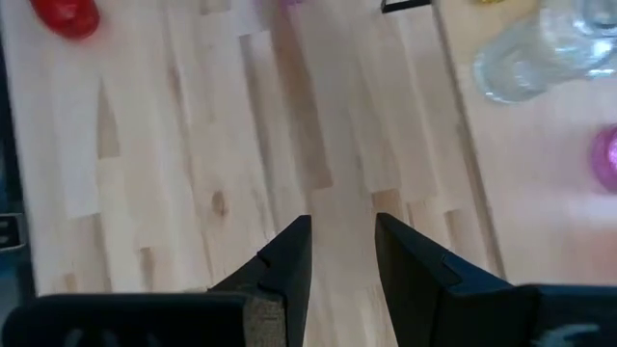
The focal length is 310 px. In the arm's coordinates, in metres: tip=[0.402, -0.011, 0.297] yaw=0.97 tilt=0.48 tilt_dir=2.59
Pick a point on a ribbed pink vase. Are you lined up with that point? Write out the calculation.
Ribbed pink vase: pixel (603, 167)
Where the gripper would land: (328, 216)
Offset right in the picture ≈ 0.230 m
Offset up in the picture ≈ 0.043 m
Picture right, in the arm's axes = (cos(yaw), sin(yaw)) = (cos(0.97), sin(0.97)) = (0.565, 0.825)
Picture up, in the arm's axes = (-sin(yaw), cos(yaw)) = (-0.825, 0.565)
Move = offset right × picture right + offset up × picture up = 0.230 × (0.565, 0.825) + 0.043 × (-0.825, 0.565) = (0.094, 0.214) m
New position = tip + move = (0.402, -0.011) + (0.094, 0.214) = (0.496, 0.203) m
Length of the move = √(0.094² + 0.214²) = 0.234 m
Lined up (within 0.02 m)? 0.234 ≥ 0.02, so no
